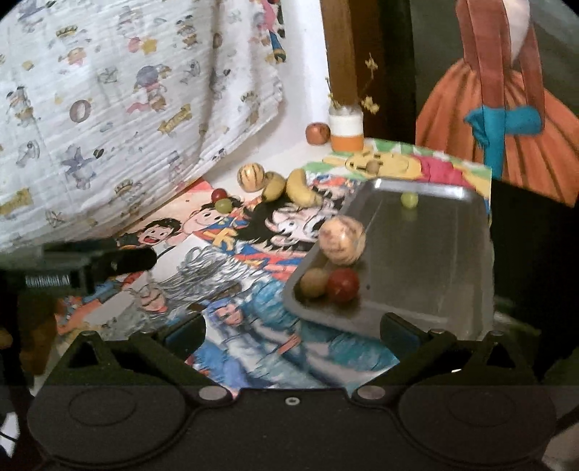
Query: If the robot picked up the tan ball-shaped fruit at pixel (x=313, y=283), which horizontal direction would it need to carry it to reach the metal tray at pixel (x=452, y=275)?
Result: right
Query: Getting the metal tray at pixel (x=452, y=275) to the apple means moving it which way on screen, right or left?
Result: left
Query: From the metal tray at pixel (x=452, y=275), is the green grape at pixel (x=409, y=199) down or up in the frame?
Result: up
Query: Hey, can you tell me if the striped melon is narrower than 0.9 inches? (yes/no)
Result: No.
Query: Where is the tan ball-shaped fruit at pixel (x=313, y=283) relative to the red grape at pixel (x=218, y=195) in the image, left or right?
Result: right
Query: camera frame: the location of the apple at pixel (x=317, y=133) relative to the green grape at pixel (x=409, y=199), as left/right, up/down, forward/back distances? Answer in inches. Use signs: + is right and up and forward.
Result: -4.1, +8.9, +11.5
